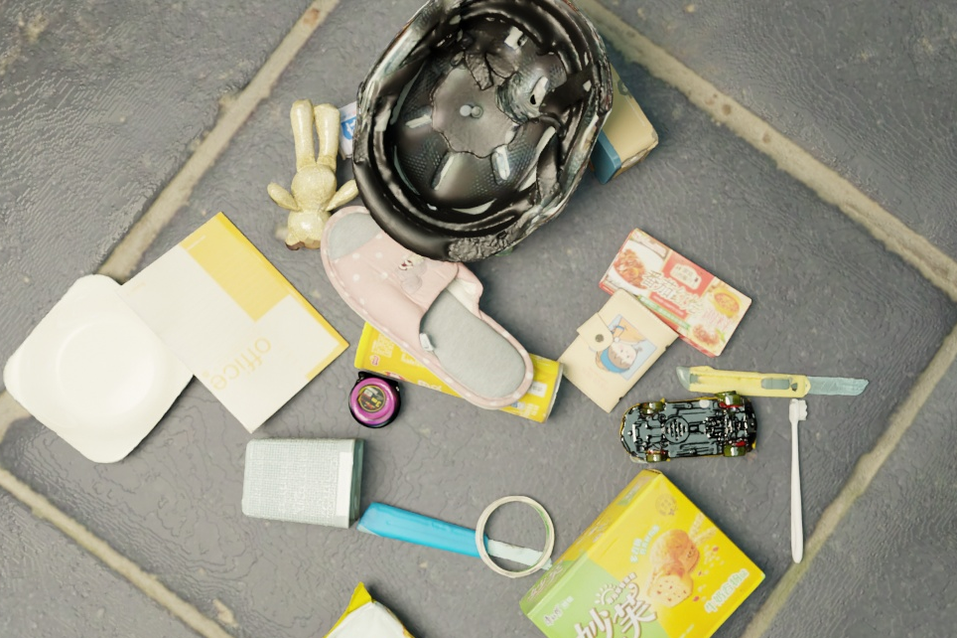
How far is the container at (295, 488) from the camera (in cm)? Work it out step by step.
Endpoints: (243, 483), (361, 483)
Actual size: about 12.4 cm
Size in the image = 361 - 243 = 118 px
Focal length: about 910 px
Distance = focal length * actual size / size in the image = 910 * 12.4 / 118 = 95.6 cm
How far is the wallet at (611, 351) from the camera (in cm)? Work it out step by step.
Endpoints: (649, 309), (577, 388)
Actual size: about 11.6 cm
Size in the image = sqrt((649 - 577)^2 + (388 - 309)^2) = 107 px
Distance = focal length * actual size / size in the image = 910 * 11.6 / 107 = 98.7 cm
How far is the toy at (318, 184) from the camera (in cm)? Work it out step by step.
Endpoints: (308, 100), (314, 249)
Actual size: about 15.7 cm
Size in the image = sqrt((314 - 308)^2 + (249 - 100)^2) = 149 px
Distance = focal length * actual size / size in the image = 910 * 15.7 / 149 = 95.9 cm
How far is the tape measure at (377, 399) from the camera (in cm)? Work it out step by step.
Endpoints: (370, 373), (371, 428)
Actual size: about 6.0 cm
Size in the image = sqrt((371 - 370)^2 + (428 - 373)^2) = 55 px
Distance = focal length * actual size / size in the image = 910 * 6.0 / 55 = 99.3 cm
